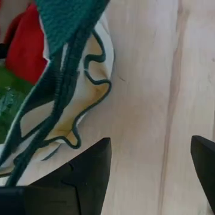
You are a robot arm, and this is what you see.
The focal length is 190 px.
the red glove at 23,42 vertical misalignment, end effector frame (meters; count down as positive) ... -0.054
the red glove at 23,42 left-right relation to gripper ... left
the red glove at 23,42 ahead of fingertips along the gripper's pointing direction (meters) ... 0.058
